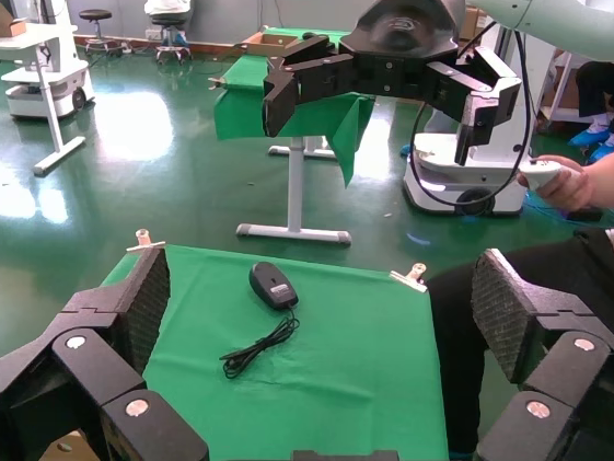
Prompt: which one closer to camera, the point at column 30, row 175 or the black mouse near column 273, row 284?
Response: The black mouse near column 273, row 284 is nearer.

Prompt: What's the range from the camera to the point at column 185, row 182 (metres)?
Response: I'd say 2.934 metres.

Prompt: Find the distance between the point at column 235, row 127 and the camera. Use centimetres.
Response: Estimated at 191.3 centimetres.

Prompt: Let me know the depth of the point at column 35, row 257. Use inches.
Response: About 87.6 inches from the camera.

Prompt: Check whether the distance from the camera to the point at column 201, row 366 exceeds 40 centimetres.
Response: yes

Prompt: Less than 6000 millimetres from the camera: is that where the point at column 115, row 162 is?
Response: yes

